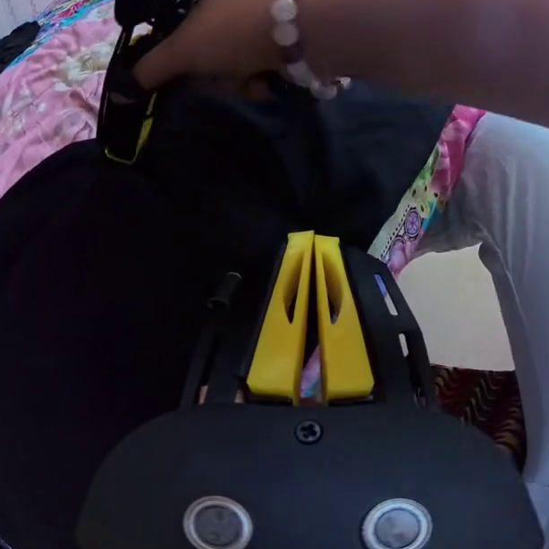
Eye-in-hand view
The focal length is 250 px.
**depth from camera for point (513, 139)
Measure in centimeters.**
18.2 cm

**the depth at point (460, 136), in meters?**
0.220 m

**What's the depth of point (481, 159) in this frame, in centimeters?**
22.0 cm

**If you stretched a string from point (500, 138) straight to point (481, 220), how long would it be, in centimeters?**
11.2 cm

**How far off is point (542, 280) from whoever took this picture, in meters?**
0.149 m

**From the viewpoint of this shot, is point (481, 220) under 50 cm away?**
yes

